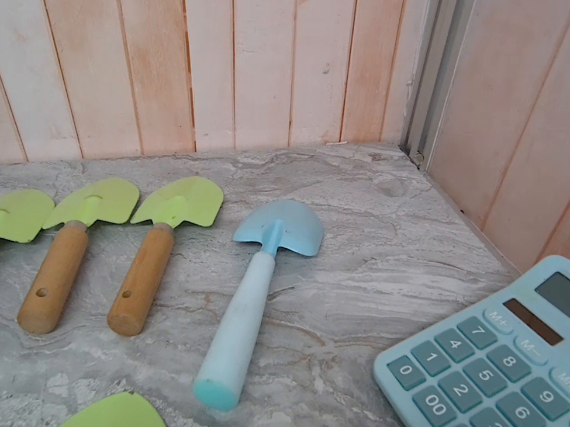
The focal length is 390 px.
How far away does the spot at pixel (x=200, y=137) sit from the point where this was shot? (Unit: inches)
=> The spot at pixel (x=200, y=137) lies at roughly 18.4 inches from the camera.
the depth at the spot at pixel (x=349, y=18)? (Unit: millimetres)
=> The spot at pixel (x=349, y=18) sits 427 millimetres from the camera.
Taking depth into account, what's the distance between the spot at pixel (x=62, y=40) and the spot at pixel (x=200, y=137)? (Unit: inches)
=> A straight line from the spot at pixel (x=62, y=40) to the spot at pixel (x=200, y=137) would be 6.5 inches long.
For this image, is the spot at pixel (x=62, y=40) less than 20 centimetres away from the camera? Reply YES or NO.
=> NO
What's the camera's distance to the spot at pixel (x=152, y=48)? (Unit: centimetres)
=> The distance between the lens and the spot at pixel (x=152, y=48) is 41.2 centimetres.
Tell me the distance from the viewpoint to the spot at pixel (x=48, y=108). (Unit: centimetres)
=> The spot at pixel (x=48, y=108) appears at a camera distance of 42.6 centimetres.
